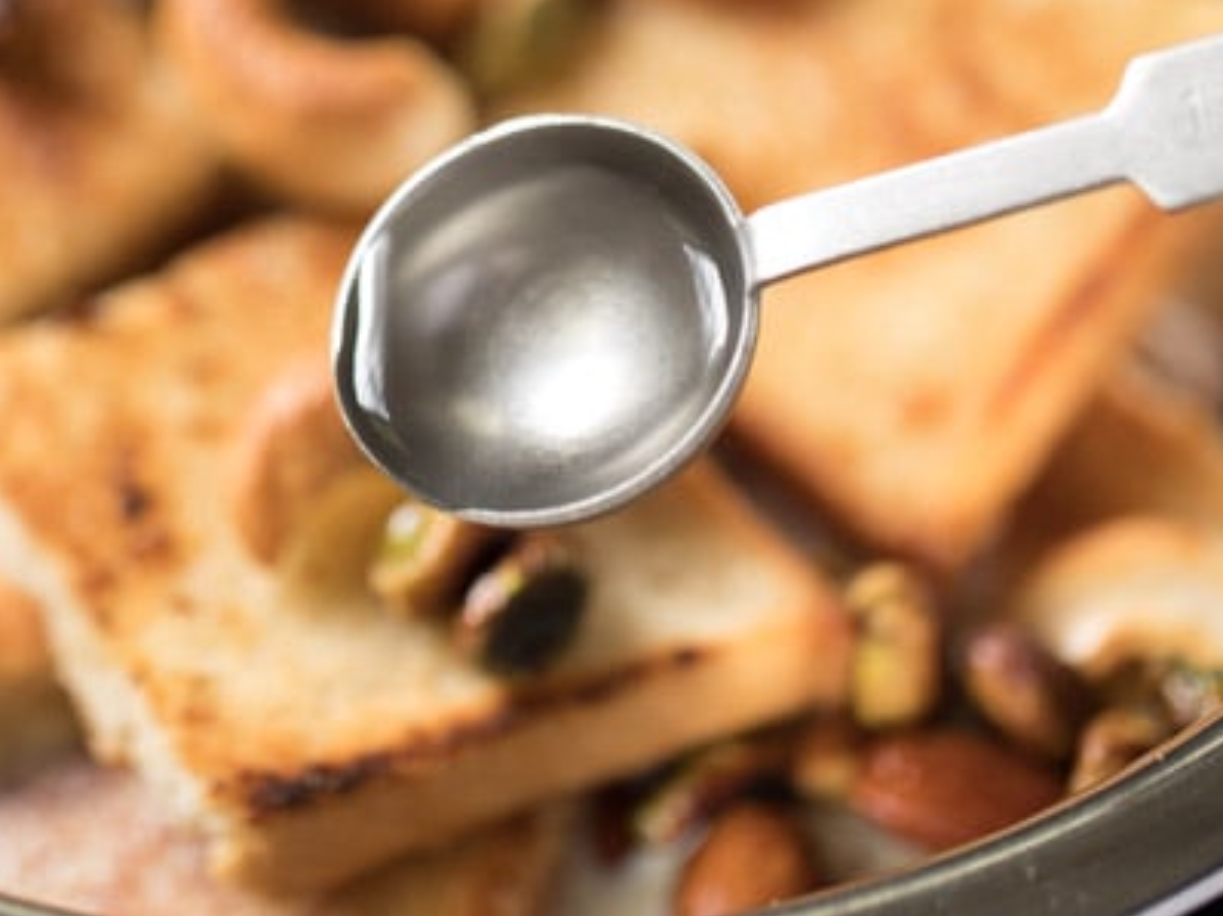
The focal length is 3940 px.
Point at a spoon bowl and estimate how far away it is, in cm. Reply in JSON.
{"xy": [547, 320], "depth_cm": 31.2}
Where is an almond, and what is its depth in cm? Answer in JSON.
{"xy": [945, 785], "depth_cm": 32.9}
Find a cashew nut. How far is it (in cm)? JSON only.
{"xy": [298, 78], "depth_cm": 35.4}
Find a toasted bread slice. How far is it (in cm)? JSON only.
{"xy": [308, 641], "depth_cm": 32.9}
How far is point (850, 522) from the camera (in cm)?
35.7
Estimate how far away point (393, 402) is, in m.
0.311
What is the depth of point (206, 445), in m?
0.344
